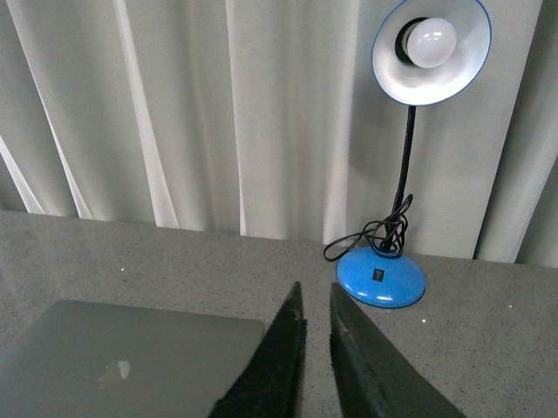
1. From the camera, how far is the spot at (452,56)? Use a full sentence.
The spot at (452,56) lies at roughly 37.1 cm from the camera.
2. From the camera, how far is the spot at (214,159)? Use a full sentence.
In camera coordinates, the spot at (214,159) has a depth of 64.0 cm.
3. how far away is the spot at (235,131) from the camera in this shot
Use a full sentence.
In camera coordinates, the spot at (235,131) has a depth of 55.9 cm.
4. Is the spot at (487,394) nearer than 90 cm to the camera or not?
Yes.
